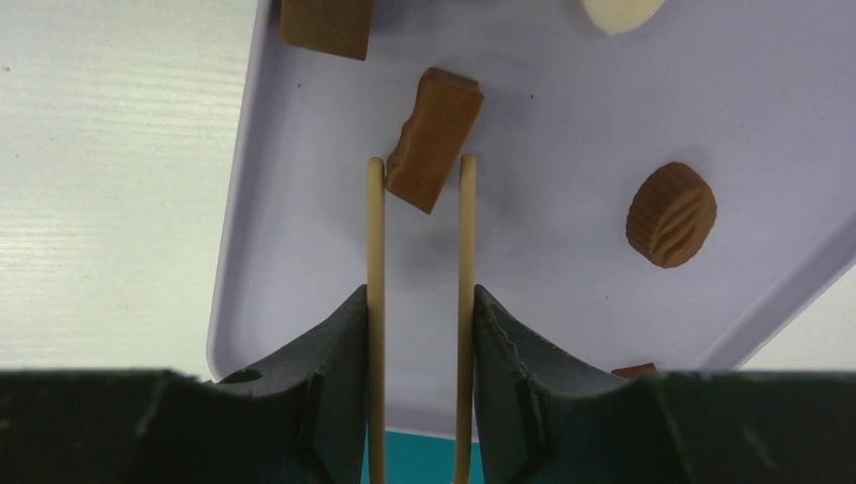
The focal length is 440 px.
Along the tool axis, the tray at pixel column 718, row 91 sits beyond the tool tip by 4.0 cm.
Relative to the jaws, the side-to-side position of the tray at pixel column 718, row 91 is 9.2 cm to the right.
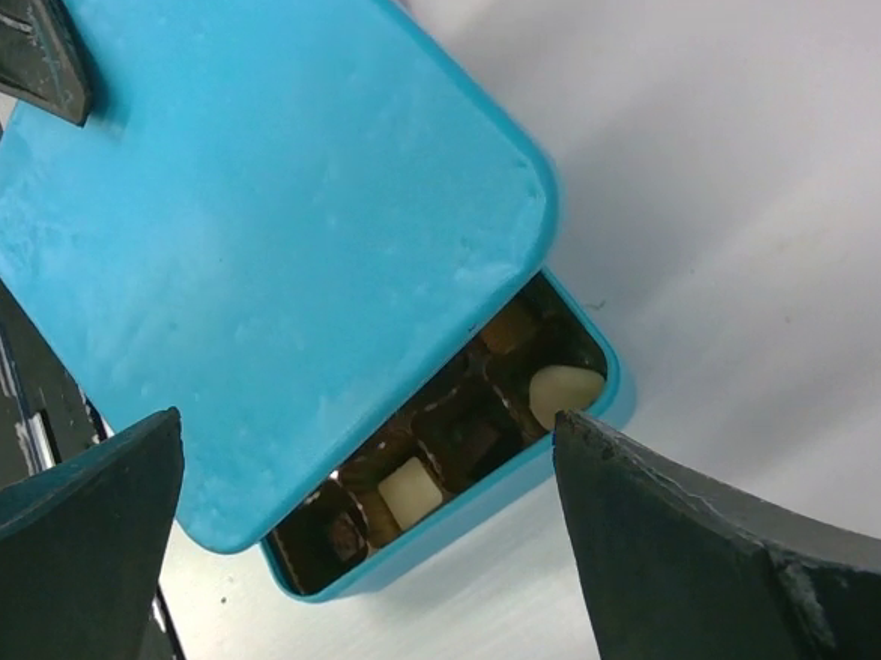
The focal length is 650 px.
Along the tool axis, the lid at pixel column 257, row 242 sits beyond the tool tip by 6.9 cm.
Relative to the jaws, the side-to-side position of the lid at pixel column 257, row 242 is 3.3 cm to the left.
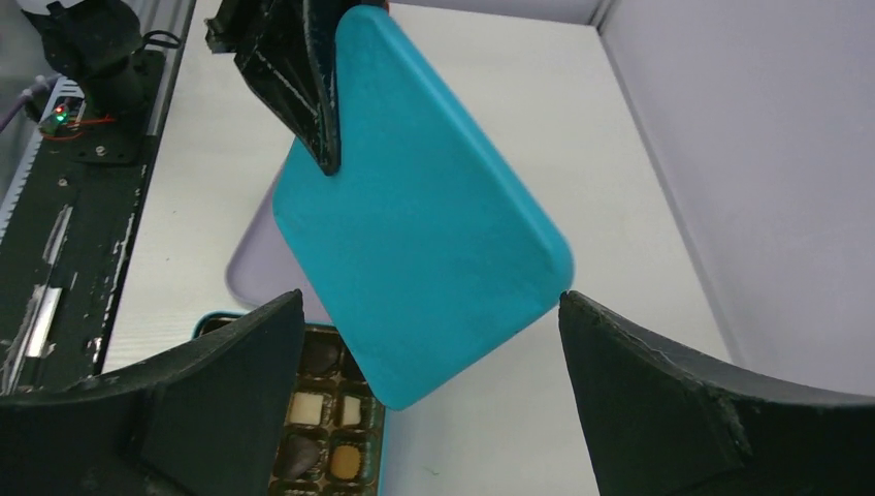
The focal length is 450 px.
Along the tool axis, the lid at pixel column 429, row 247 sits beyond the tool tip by 6.8 cm.
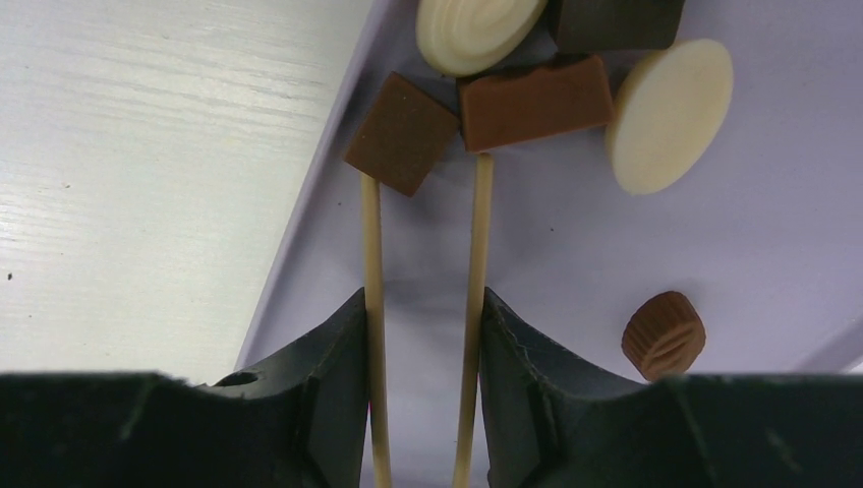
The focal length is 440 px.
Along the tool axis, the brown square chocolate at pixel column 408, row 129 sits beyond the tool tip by 1.0 cm.
